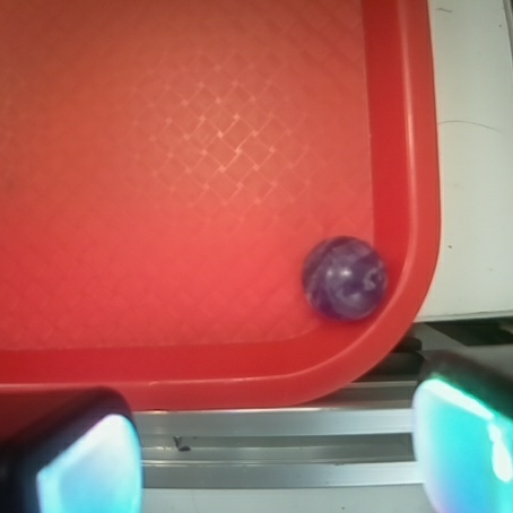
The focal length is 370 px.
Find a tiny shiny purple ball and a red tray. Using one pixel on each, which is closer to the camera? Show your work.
Tiny shiny purple ball: pixel (342, 274), depth ≈ 10.6 cm
Red tray: pixel (149, 158), depth ≈ 12.8 cm
Comparison: 10.6 < 12.8
Closer to the camera: tiny shiny purple ball
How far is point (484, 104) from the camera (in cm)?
13.3
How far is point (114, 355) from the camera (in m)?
0.127
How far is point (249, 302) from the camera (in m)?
0.131
